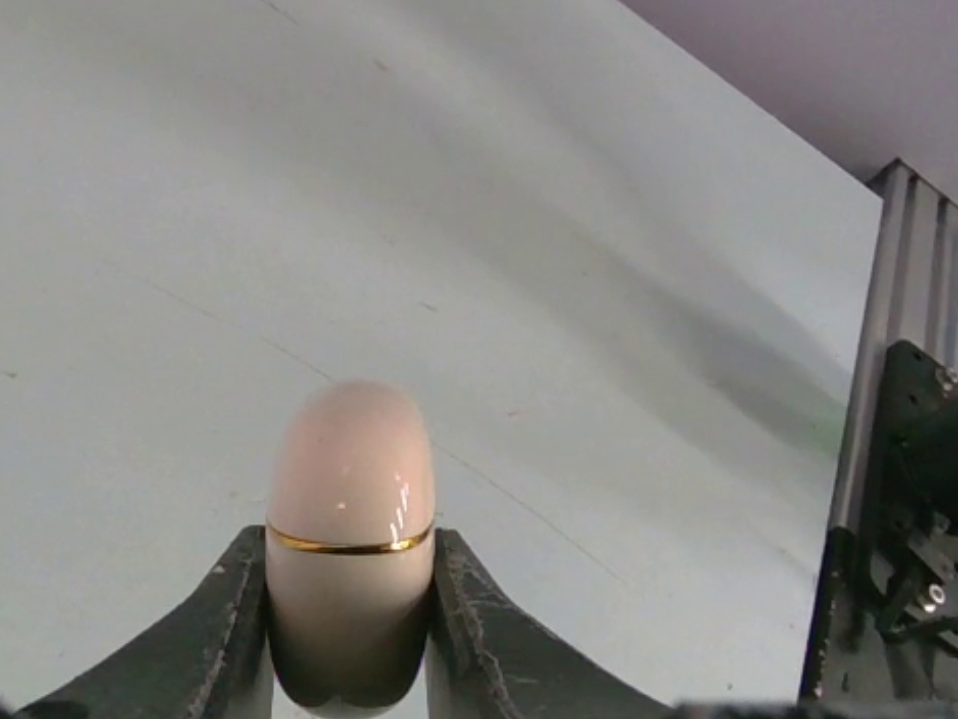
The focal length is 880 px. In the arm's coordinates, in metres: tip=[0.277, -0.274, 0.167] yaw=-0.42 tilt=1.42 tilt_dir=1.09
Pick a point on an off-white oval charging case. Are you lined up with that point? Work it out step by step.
Off-white oval charging case: pixel (352, 470)
Where the gripper would land if lowered vertically: (358, 552)
Offset right in the picture ≈ -0.015 m
Offset up in the picture ≈ -0.006 m (measured parallel to the ground, though from here the point appears above the landing spot)
Picture right, in the arm's axes = (cos(yaw), sin(yaw)) = (cos(-0.42), sin(-0.42)) = (0.913, -0.408)
Picture up, in the arm's axes = (-sin(yaw), cos(yaw)) = (0.408, 0.913)
Move = offset right * picture right + offset up * picture up = -0.015 * (0.913, -0.408) + (-0.006) * (0.408, 0.913) = (-0.016, 0.001) m
Goal = tip + move = (0.277, -0.274) + (-0.016, 0.001) = (0.261, -0.273) m
Length of the move = sqrt((-0.016)^2 + 0.001^2) = 0.016 m
Lined up (within 0.02 m)? 0.016 < 0.02, so yes
